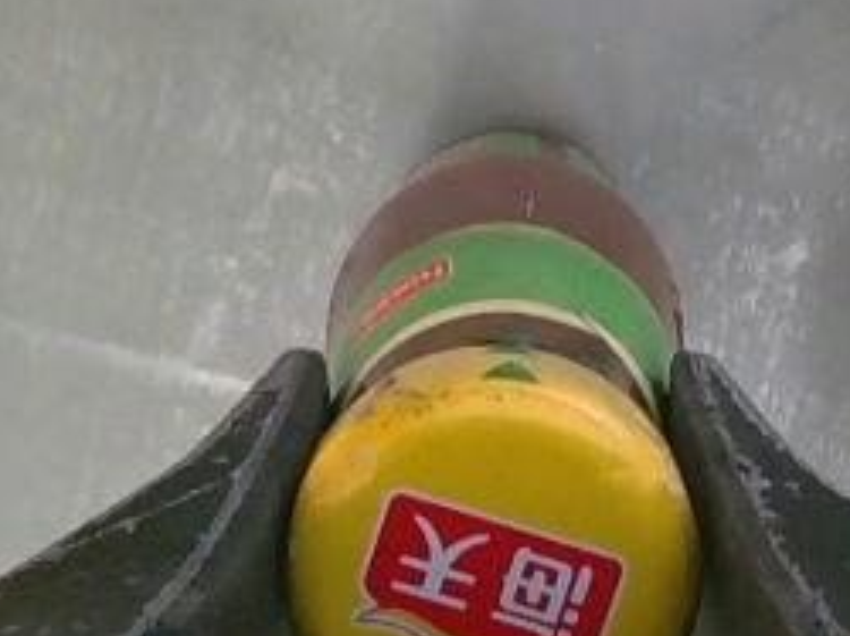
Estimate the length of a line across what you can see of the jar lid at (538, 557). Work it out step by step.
Physical size ≈ 2.7 cm
Endpoints: (290, 557), (695, 557)
Size in pixels = 695 − 290 = 405 px
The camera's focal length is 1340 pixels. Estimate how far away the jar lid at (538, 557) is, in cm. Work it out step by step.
Depth = focal length × physical size ÷ size in pixels = 1340 × 2.7 ÷ 405 = 8.9 cm
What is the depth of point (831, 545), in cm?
9.4
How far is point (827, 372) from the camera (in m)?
0.30
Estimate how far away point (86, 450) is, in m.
0.29
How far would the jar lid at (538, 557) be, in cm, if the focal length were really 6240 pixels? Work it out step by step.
Depth = focal length × physical size ÷ size in pixels = 6240 × 2.7 ÷ 405 = 41.6 cm
